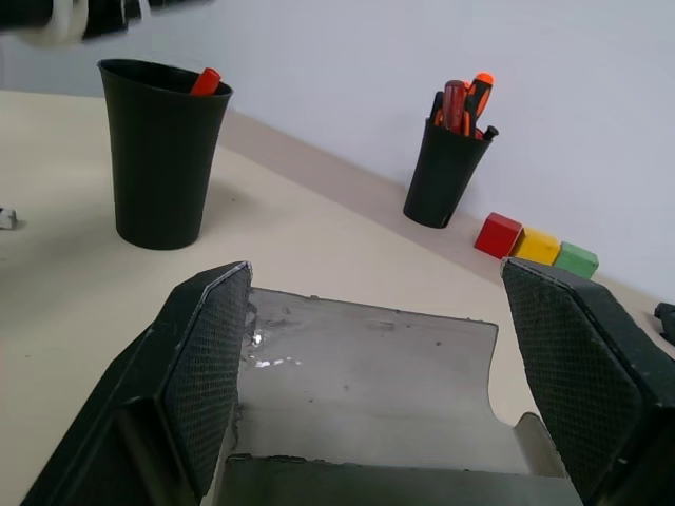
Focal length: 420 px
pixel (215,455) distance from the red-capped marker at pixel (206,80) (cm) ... 24.5
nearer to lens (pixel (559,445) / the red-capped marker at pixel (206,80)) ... pixel (559,445)
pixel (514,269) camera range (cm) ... 9.6
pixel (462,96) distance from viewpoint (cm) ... 46.3
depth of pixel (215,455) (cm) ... 7.5
